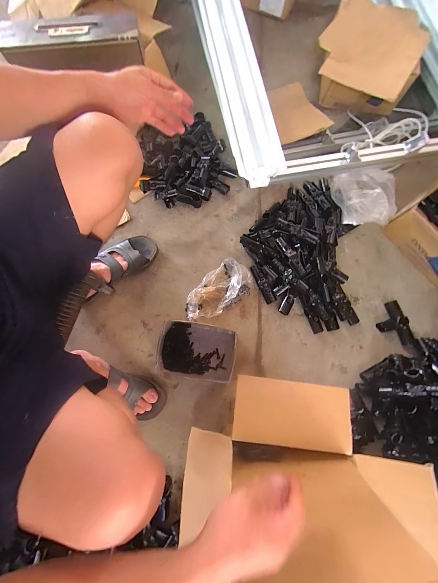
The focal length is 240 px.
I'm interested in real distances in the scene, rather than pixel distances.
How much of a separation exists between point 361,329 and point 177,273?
59.5 centimetres

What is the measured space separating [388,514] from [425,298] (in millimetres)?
623

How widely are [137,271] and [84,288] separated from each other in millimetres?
212

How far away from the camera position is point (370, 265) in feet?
2.57

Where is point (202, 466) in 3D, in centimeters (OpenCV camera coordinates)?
(-3.7, 38.7, 52.0)

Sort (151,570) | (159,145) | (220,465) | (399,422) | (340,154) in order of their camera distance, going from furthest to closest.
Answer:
(159,145) → (340,154) → (399,422) → (220,465) → (151,570)

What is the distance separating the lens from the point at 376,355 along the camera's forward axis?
69.9 centimetres

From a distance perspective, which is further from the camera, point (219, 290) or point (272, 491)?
point (219, 290)

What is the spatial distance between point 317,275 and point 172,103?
21.43 inches

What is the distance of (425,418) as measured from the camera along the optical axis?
1.951ft

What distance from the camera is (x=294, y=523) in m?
0.28

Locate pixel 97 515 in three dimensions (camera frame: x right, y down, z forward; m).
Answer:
(-0.124, 0.228, 0.239)

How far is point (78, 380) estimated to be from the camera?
1.290 ft

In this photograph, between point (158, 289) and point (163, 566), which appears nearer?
point (163, 566)

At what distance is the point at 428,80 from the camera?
0.83m

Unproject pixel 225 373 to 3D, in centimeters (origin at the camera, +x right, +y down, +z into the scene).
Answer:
(1.7, 23.3, 66.7)

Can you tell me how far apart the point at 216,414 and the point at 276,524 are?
0.39 metres

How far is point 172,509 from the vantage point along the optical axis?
576mm

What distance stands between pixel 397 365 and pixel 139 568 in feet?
2.31

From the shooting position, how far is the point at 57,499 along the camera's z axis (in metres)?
0.24

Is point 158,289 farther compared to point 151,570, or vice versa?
point 158,289

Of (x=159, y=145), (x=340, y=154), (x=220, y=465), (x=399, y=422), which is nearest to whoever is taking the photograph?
(x=220, y=465)

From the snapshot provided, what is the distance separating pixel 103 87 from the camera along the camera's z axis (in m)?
0.41
